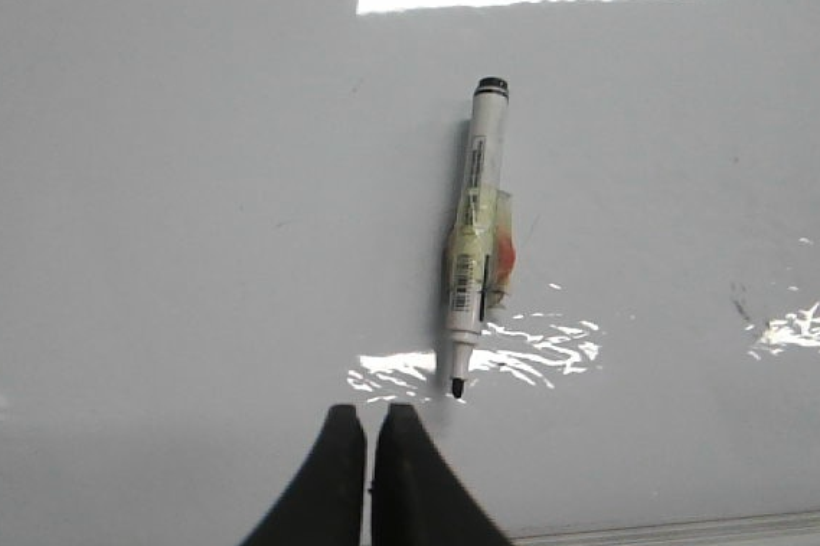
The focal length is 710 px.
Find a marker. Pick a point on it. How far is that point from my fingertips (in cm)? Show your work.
Where the fingertips would meet: pixel (370, 455), depth: about 11.6 cm
Marker: pixel (473, 239), depth: about 29.1 cm
Forward = object depth - fingertip depth = 29.1 - 11.6 = 17.5 cm
Right of the fingertips: about 4.2 cm
Down from the fingertips: about -3.9 cm
Total distance = sqrt(forward^2 + right^2 + down^2) = sqrt(17.5^2 + 4.2^2 + (-3.9)^2) = 18.4 cm
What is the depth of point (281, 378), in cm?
29.7
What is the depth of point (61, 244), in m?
0.299
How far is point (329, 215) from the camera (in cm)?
31.4
